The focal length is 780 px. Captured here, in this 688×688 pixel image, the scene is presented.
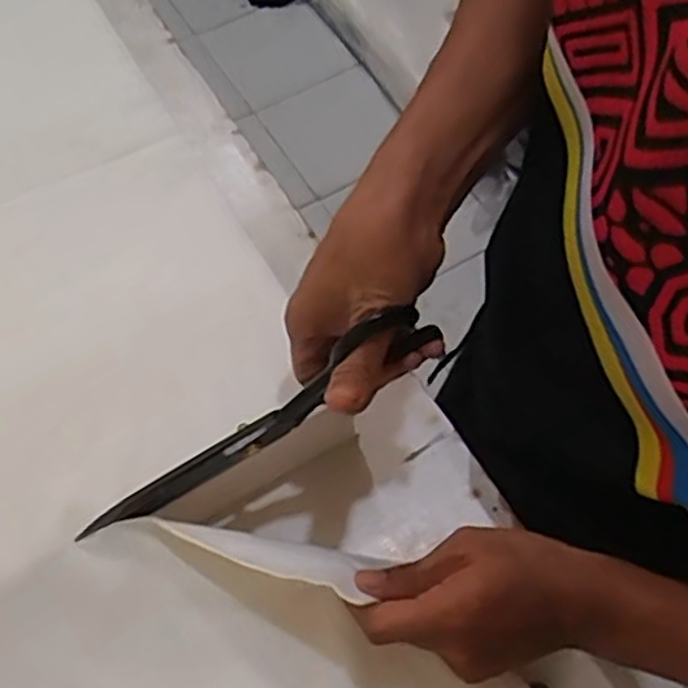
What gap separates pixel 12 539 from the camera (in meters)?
0.473

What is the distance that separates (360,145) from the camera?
1.815 m

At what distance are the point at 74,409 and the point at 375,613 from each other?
23.8 cm

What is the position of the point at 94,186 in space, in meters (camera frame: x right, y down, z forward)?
(-0.193, -0.121, 0.602)

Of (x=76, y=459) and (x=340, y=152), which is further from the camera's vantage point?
(x=340, y=152)

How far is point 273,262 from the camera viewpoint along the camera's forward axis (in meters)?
0.649

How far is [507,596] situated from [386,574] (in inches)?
2.71

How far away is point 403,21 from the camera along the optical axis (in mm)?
1815

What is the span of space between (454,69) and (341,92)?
1485mm

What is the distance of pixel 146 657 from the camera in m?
0.468

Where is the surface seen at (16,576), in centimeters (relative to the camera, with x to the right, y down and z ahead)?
(-20.2, 14.3, 46.5)

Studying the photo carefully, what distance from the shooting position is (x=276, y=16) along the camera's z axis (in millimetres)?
1981

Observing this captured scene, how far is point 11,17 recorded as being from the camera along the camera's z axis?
2.364 feet

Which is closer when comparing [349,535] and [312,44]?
[349,535]

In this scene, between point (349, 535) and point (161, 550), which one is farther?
point (349, 535)

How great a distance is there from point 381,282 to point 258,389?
147 millimetres

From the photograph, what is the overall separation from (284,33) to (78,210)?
1.501 metres

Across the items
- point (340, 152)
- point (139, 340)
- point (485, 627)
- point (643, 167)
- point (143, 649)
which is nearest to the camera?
point (643, 167)

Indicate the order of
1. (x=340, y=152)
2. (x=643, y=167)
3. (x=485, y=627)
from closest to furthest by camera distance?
(x=643, y=167), (x=485, y=627), (x=340, y=152)

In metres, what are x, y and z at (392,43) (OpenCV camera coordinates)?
(0.107, -0.676, 1.794)

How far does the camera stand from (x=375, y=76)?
1.803 meters

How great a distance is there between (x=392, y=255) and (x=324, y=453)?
0.702 ft

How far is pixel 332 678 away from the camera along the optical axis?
1.544ft
